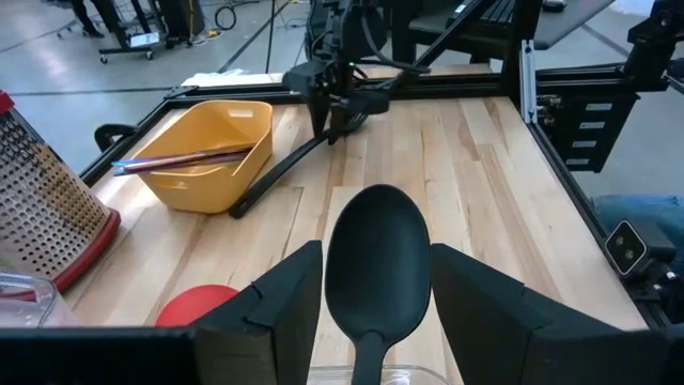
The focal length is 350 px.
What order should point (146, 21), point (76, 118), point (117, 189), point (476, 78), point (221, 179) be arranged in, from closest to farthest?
point (221, 179) → point (117, 189) → point (476, 78) → point (76, 118) → point (146, 21)

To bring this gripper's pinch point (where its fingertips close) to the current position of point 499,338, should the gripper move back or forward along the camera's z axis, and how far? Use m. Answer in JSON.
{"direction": "back", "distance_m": 0.042}

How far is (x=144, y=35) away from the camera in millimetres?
3585

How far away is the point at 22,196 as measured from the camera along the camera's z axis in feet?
1.178

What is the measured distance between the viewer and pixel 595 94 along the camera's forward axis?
0.685 meters

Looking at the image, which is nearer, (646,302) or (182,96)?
(646,302)

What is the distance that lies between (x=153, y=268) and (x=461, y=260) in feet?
1.430

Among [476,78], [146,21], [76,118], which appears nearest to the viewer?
[476,78]

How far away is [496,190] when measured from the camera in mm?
500

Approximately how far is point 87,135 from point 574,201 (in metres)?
2.804

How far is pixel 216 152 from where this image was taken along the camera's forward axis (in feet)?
1.783

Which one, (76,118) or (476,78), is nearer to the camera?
(476,78)

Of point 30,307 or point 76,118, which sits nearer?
point 30,307

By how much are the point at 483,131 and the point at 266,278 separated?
623mm

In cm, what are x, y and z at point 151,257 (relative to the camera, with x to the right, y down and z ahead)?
(-24.8, 7.6, 44.0)

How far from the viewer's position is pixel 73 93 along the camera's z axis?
9.303ft

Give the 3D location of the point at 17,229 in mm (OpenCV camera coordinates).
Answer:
(-338, 33, 354)

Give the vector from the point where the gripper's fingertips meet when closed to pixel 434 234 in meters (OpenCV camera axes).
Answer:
(0.105, 0.028, 0.336)

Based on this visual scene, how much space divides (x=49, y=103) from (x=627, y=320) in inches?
143.77

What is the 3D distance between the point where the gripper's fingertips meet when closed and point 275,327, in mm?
55

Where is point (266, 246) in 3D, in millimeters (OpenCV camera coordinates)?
(-101, 62, 445)

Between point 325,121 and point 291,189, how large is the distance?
0.480 ft

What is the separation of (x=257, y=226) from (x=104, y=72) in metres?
3.647

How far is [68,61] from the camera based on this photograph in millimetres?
3426

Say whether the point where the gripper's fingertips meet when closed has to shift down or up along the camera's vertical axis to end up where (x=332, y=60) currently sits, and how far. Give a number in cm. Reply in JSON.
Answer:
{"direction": "up", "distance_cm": 21.5}

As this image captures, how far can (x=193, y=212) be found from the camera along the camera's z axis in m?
0.499

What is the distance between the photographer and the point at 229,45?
11.532ft
